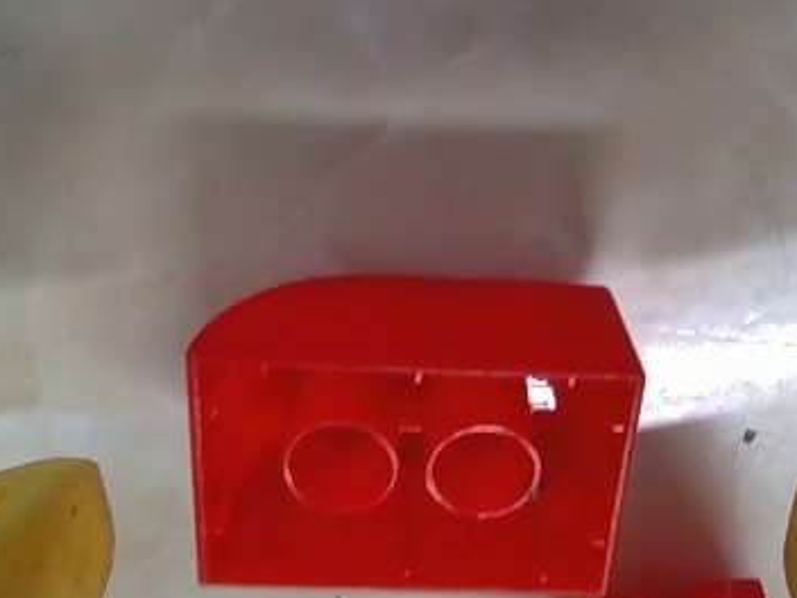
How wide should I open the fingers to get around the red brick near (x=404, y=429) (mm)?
47 mm.

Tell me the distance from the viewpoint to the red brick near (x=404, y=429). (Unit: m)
0.097 m.

